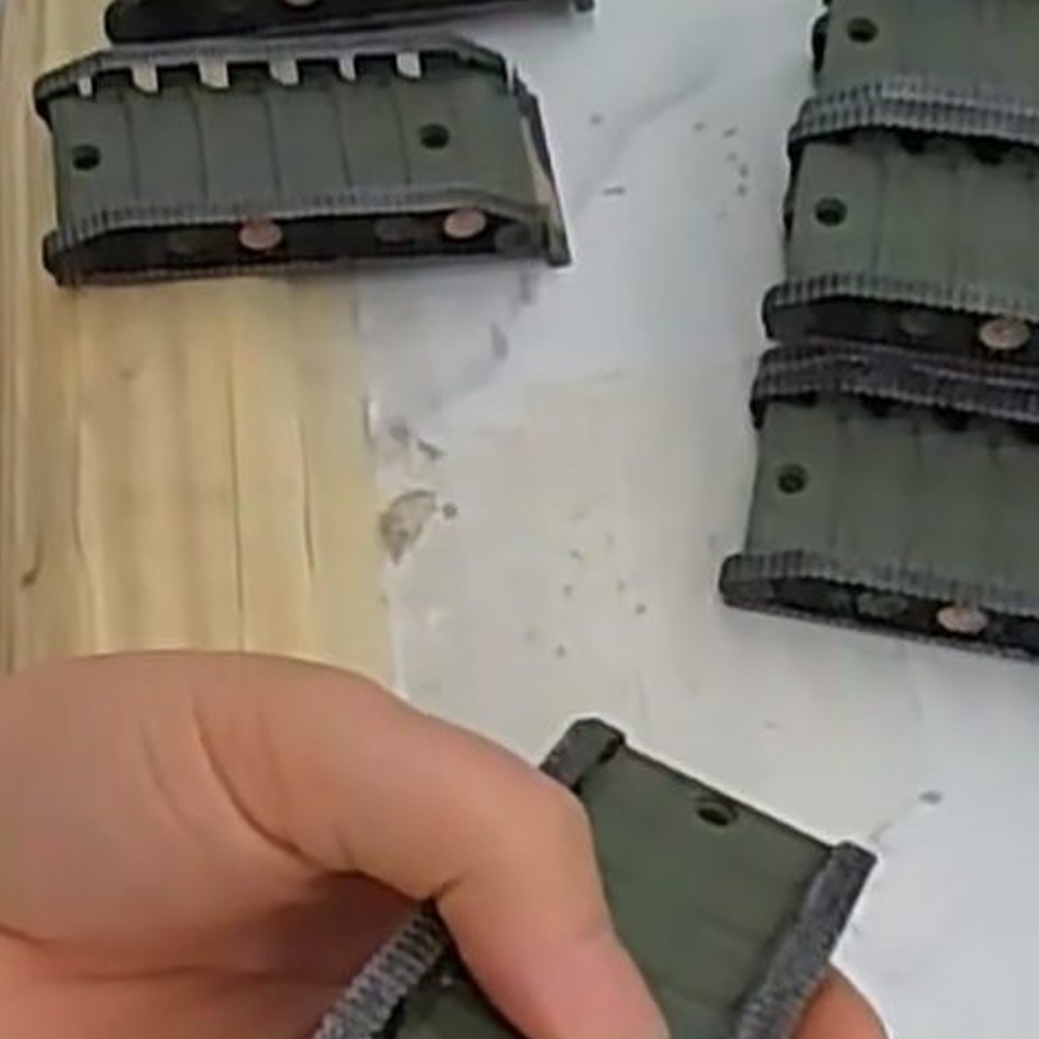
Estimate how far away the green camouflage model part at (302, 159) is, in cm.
33.6
